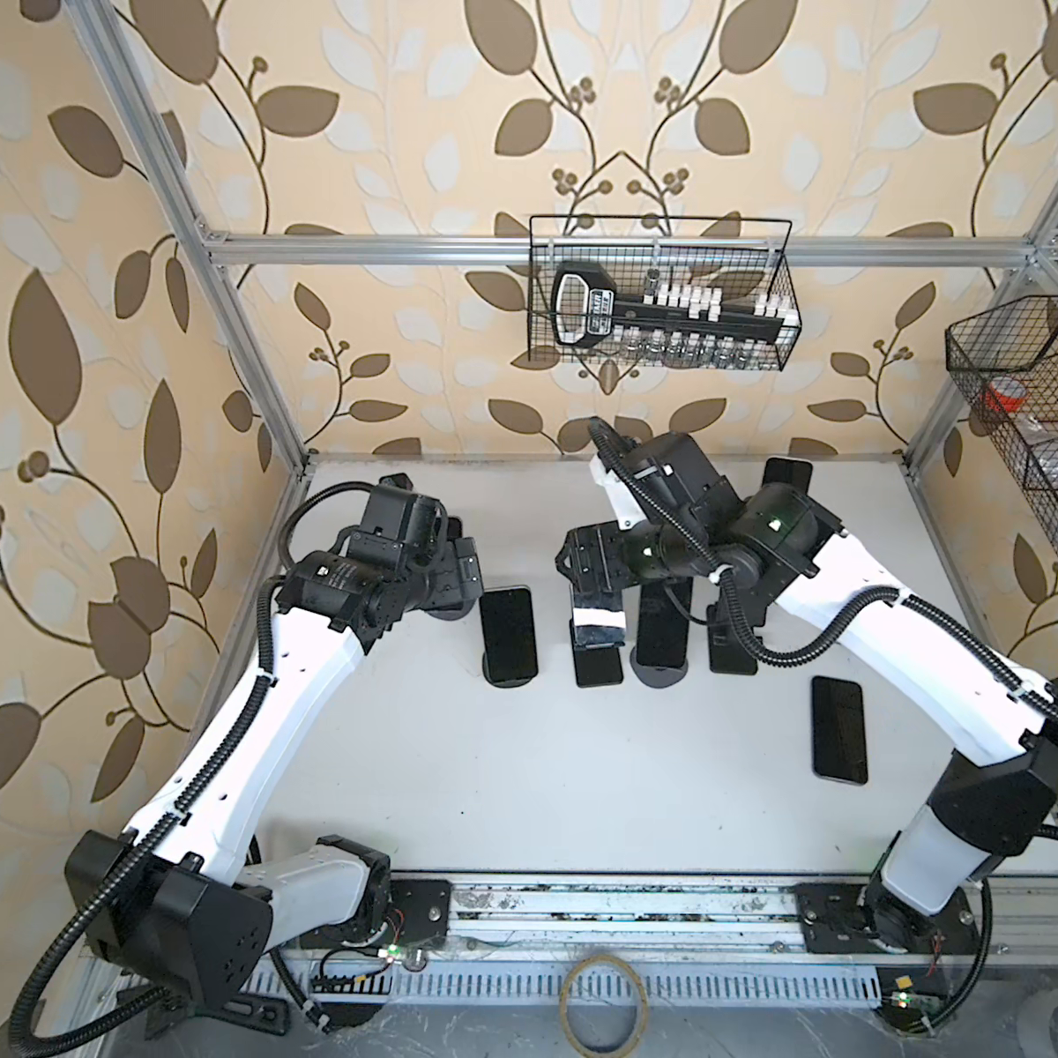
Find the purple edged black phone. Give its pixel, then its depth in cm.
(838, 739), 88.3 cm
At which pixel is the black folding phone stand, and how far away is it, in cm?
(727, 654), 95.8 cm
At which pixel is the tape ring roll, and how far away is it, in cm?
(640, 992), 70.3 cm
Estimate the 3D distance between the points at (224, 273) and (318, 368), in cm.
19.9
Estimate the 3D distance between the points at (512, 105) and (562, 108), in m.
0.062
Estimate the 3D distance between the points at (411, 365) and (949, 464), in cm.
98.2
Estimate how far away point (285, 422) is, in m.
1.198
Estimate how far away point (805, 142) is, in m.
0.835
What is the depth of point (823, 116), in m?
0.814
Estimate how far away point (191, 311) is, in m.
0.951
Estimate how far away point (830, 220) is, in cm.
91.8
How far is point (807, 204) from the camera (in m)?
0.891
